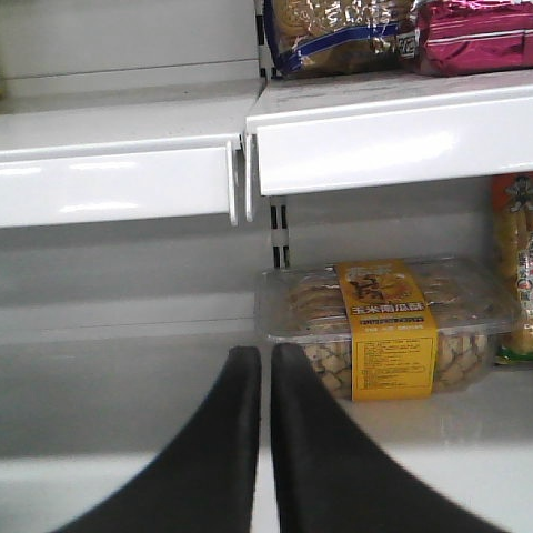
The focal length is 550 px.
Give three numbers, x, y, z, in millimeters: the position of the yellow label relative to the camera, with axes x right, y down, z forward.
(113, 72, 473)
